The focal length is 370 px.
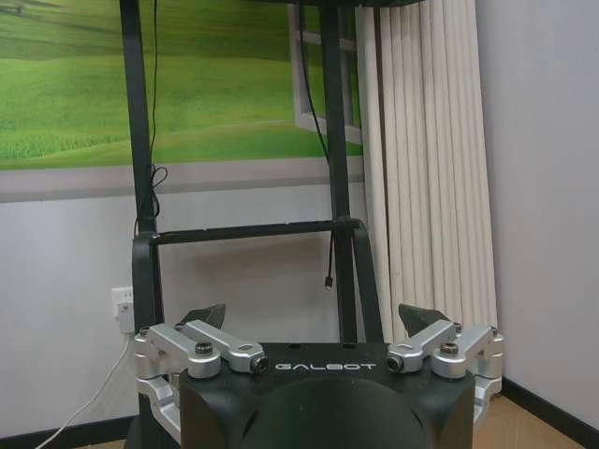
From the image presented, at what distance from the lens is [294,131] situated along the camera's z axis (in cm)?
109.5

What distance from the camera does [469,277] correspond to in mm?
1075

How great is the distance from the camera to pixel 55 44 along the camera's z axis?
95.1cm

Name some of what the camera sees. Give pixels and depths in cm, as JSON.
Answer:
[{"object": "black TV stand", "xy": [254, 231], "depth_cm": 79.6}]

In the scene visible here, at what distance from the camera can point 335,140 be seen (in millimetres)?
1007

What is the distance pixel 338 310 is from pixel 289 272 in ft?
0.596

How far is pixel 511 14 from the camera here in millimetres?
981

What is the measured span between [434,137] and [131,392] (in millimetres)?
1118

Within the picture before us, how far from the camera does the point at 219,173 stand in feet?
3.464

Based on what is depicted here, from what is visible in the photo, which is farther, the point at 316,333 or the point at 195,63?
the point at 316,333

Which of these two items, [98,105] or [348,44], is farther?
[348,44]

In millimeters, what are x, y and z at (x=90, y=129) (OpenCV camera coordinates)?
(-550, -264, 977)

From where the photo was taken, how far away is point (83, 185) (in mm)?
980

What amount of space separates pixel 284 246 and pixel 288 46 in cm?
59.5

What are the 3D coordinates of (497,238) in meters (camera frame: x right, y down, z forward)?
(0.614, 0.035, 1.103)

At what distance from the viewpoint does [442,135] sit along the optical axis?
1.043 meters

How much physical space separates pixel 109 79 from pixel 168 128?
7.71 inches
